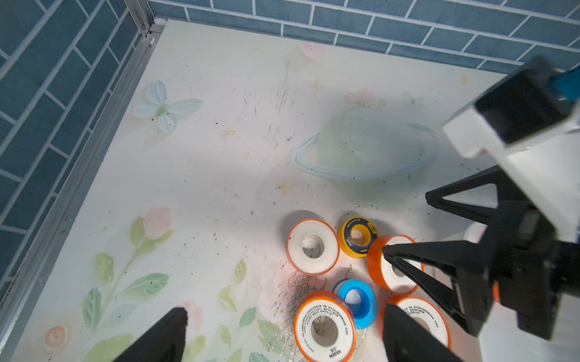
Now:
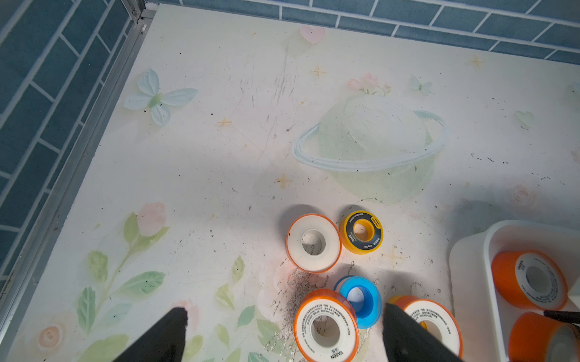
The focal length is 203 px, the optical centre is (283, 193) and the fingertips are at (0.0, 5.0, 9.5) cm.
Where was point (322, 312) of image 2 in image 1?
[321, 312]
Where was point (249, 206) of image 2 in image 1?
[251, 211]
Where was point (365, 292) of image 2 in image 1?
[362, 294]
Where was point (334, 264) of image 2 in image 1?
[332, 267]
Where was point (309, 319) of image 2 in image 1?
[308, 319]
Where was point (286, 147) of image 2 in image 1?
[286, 155]
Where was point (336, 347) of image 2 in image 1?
[335, 346]
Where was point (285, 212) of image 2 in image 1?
[286, 217]
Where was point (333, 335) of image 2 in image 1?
[331, 335]
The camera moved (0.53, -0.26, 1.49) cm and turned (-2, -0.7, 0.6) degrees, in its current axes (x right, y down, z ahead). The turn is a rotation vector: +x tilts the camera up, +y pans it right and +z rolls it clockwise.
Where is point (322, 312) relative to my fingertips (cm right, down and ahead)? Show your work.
In image 1: (321, 312)
Lens distortion: small
With the camera's turn undone = (321, 312) rotated by (2, 0.7, -0.6) degrees = (324, 303)
Shift in y = 303 − 312 = -9 px, too small to triangulate
Depth by eye ≈ 23.1 cm
Right of the camera ≈ 4.4 cm
Down from the camera ≈ 12.6 cm
From the fingertips = (right, down, depth) − fingertips = (4.4, 12.6, 23.1) − (0.0, 5.0, 9.5) = (4.4, 7.6, 13.6) cm
Is that point where the fingertips would close? no
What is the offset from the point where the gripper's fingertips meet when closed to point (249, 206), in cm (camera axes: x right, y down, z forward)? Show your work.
In image 1: (251, 211)
Lens distortion: small
With the camera's turn undone = (251, 211) rotated by (2, 0.7, -0.6) degrees = (254, 204)
Shift in x = 254 − 249 = 5 px, too small to triangulate
Depth by eye ≈ 29.7 cm
Right of the camera = (x − centre x) × depth / focal length = (249 − 283) × 29.7 / 203 = -5.0 cm
Down from the camera = (y − centre y) × depth / focal length = (206 − 193) × 29.7 / 203 = 1.9 cm
From the fingertips = (right, down, depth) − fingertips = (-5.0, 1.9, 29.7) − (0.0, 5.0, 9.5) = (-5.0, -3.1, 20.2) cm
Is that point where the fingertips would close? no
